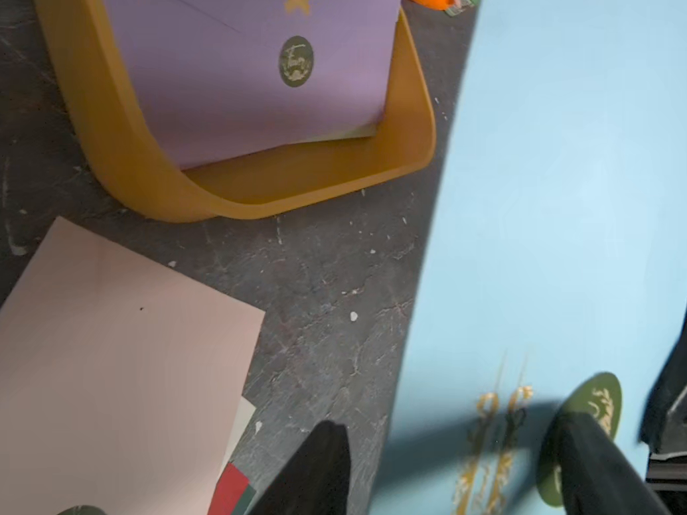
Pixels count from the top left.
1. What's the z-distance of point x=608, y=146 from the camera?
0.077 meters, roughly.
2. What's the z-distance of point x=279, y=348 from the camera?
0.299 meters, roughly.
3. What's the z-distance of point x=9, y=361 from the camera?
0.212 meters, roughly.
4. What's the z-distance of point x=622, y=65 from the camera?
0.074 meters, roughly.
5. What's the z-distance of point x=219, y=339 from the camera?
0.272 meters, roughly.
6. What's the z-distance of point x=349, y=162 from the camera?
0.356 meters, roughly.
